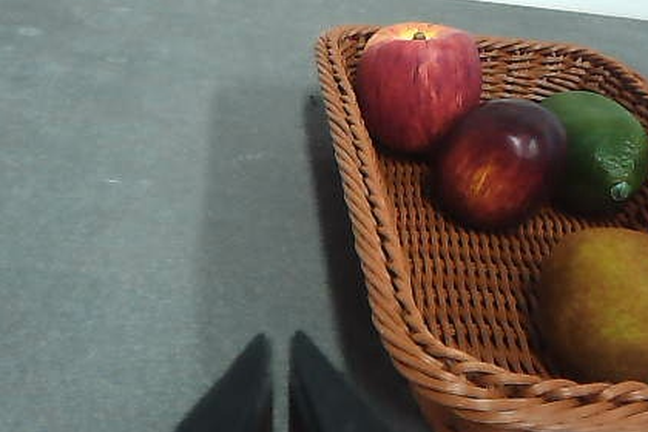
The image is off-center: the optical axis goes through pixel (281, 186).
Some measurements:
1. If the gripper's fingertips are the origin and the axes are the camera's (x right, y down, z forward), what are the red apple's coordinates in m?
(0.070, -0.083, 0.246)
2. Find x, y, z, in m, such that the golden oval fruit is at the fingertip point plus (x, y, z) along the camera axes x right, y down, z forward.
(0.125, 0.015, 0.136)
